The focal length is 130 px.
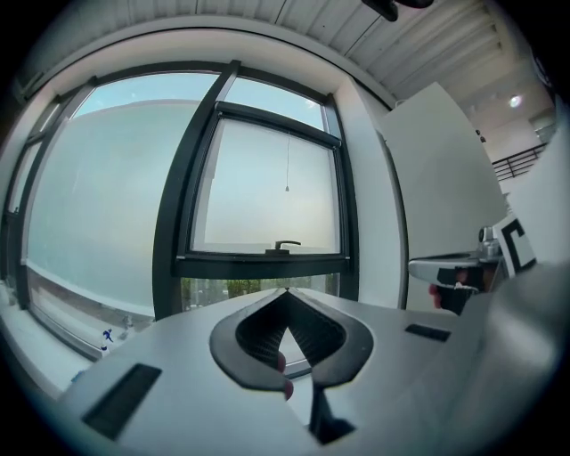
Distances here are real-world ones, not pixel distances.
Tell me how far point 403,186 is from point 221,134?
0.978 meters

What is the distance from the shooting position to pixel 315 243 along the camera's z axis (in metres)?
0.751

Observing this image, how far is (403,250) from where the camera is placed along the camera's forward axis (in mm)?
492

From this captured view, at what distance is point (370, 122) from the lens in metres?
0.647

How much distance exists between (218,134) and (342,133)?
87.5 centimetres

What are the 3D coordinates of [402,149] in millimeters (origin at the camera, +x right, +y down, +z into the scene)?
(562, -368, 474)

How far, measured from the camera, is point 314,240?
0.752 meters

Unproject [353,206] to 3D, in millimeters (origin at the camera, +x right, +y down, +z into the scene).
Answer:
(411, -117, 762)

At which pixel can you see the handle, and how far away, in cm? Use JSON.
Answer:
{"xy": [279, 243], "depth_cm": 64.6}

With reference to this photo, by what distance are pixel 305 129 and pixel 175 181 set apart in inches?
30.63

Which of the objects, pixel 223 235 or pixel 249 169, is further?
pixel 249 169

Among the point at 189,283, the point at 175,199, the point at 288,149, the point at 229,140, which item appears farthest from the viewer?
the point at 288,149

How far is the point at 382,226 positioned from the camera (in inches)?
23.41

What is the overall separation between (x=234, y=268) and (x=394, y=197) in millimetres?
798

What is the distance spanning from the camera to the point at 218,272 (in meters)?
0.495

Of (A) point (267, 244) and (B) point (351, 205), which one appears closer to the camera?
(A) point (267, 244)

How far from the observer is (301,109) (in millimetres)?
945

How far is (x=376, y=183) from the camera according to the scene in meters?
0.639
